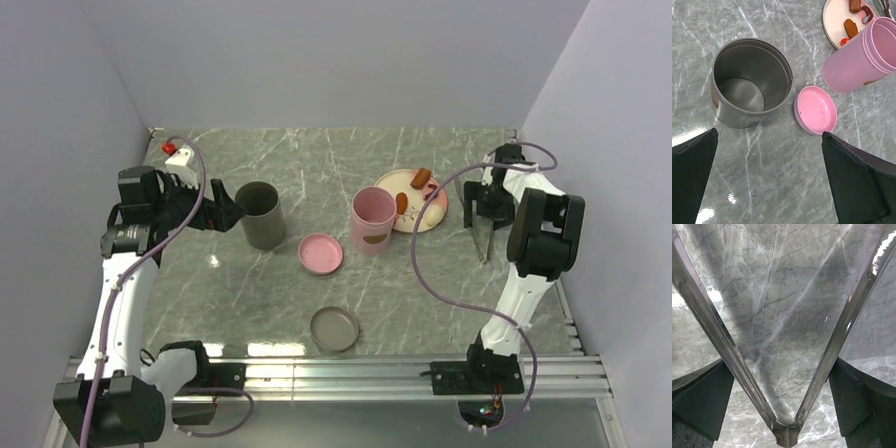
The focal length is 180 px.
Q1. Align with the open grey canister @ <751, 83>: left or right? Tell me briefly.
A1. Relative to my fingers, the open grey canister @ <751, 83> is on my left.

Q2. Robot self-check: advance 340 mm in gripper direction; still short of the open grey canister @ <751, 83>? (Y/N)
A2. N

